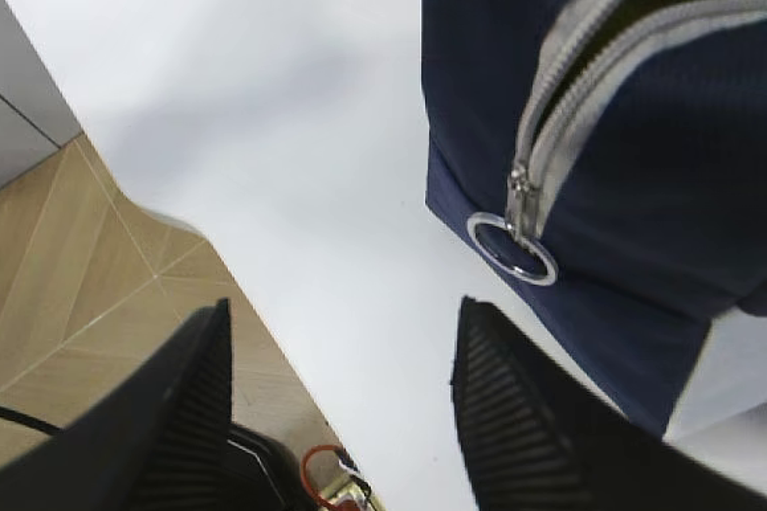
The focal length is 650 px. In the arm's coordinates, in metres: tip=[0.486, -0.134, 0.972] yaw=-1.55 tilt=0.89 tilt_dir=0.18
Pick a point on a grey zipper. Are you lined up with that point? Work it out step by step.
Grey zipper: pixel (674, 27)
Going straight down, the gripper lands at: (415, 442)
Error right in the picture ≈ 0.062 m
Error up in the picture ≈ 0.043 m
Picture right, in the arm's axes = (cos(yaw), sin(yaw)) = (cos(-1.55), sin(-1.55)) = (0.021, -1.000)
Picture up, in the arm's axes = (-sin(yaw), cos(yaw)) = (1.000, 0.021)
Move = error right × picture right + error up × picture up = 0.062 × (0.021, -1.000) + 0.043 × (1.000, 0.021) = (0.044, -0.061) m
Goal = tip + move = (0.486, -0.134) + (0.044, -0.061) = (0.530, -0.195) m
Distance to move = √(0.044² + (-0.061)²) = 0.075 m
Lined up (within 0.02 m)? 0.075 ≥ 0.02, so no
